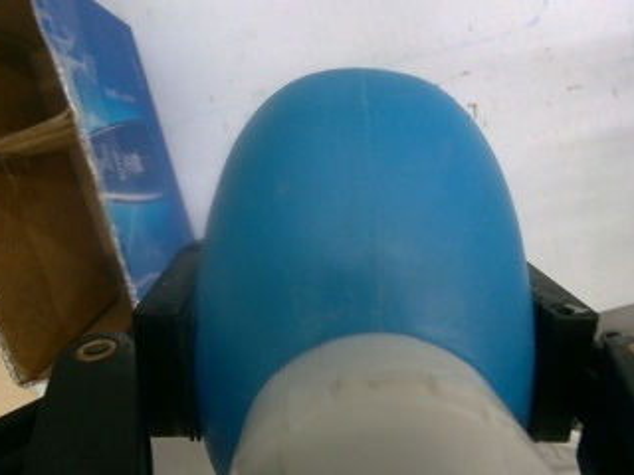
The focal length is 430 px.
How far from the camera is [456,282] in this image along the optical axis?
0.07 meters

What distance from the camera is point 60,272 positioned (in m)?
0.34

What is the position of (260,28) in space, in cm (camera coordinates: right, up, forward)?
(-5.1, 19.0, 38.5)

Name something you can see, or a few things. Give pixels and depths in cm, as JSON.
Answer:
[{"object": "open cardboard box", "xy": [4, 226], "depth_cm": 29.1}, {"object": "bottle", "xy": [363, 226], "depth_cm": 7.1}]

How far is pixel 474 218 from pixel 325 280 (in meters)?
0.03

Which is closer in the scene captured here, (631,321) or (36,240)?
(36,240)

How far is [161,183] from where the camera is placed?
36.0cm

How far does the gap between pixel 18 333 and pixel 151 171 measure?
15.0cm

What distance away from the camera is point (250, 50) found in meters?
0.39

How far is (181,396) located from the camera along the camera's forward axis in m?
0.08

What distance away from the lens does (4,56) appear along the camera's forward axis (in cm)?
33.6

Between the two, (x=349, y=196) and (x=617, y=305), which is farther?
(x=617, y=305)

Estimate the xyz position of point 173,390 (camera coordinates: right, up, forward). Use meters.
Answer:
(-0.026, -0.028, 0.076)

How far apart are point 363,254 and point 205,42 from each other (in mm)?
378

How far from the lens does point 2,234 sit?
0.29 metres

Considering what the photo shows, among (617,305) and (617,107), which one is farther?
(617,305)

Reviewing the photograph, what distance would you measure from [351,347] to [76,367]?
1.69 inches

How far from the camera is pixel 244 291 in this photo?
2.85 inches
